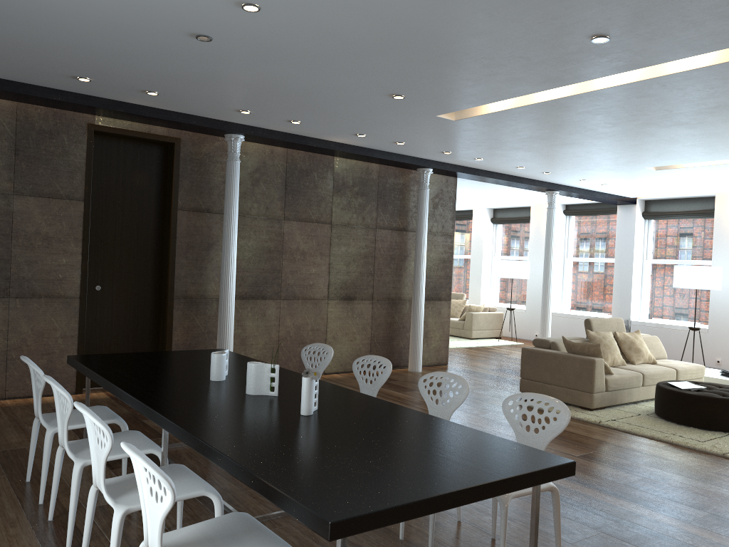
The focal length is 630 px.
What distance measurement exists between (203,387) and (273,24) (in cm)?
232

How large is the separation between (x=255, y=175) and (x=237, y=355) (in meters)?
3.33

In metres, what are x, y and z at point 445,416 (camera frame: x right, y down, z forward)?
(0.49, 0.87, 3.85)

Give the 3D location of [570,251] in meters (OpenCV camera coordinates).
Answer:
(4.44, -0.47, 13.61)

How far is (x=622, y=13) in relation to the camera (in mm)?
3625

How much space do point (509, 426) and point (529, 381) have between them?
1568 mm

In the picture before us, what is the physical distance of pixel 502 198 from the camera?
13.0 m

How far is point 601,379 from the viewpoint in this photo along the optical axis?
22.6ft

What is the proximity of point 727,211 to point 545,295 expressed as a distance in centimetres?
339

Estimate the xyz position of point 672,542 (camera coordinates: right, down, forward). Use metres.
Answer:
(1.74, 1.52, 3.57)

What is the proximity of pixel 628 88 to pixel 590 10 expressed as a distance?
168 cm

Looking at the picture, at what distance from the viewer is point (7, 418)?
5.50 m

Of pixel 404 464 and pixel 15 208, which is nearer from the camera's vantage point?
pixel 404 464

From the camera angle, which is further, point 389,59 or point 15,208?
point 15,208

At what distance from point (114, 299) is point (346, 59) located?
13.0 feet

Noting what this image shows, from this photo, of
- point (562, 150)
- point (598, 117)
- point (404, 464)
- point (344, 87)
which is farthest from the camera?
point (562, 150)

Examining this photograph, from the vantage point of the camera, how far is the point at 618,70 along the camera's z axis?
462cm

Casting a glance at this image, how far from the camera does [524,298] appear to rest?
14508 millimetres

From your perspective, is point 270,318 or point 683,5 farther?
point 270,318

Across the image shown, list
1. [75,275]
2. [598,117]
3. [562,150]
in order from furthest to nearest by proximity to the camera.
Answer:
[562,150], [75,275], [598,117]

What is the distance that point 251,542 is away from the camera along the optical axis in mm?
2309

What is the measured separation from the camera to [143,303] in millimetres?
7160

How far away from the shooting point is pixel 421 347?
9.02 metres
